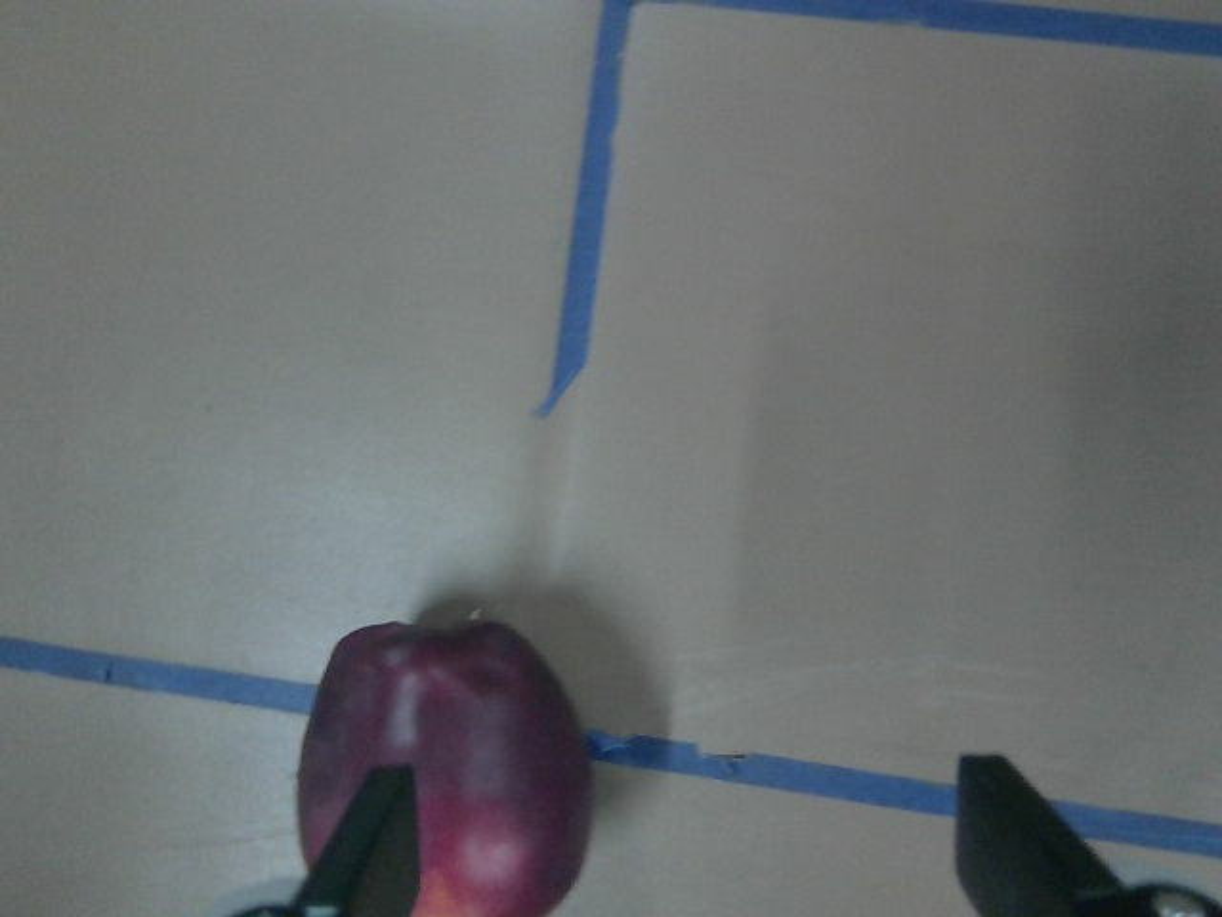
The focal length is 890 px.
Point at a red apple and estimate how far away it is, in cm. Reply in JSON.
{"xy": [461, 702], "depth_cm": 23.7}
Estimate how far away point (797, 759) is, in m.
0.271
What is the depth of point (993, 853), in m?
0.130
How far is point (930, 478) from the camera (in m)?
0.270
